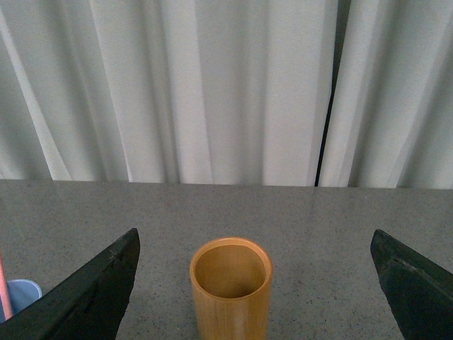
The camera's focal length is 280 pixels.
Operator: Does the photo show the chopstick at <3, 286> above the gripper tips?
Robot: no
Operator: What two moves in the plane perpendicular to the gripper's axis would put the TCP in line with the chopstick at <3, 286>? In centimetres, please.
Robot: left 23.1, down 16.7
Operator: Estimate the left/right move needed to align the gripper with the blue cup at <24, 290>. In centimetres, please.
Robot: left 22.3
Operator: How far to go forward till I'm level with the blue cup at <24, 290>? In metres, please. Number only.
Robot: 0.118
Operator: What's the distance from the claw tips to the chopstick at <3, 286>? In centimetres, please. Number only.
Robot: 30.5
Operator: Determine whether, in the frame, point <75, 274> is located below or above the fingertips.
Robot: below
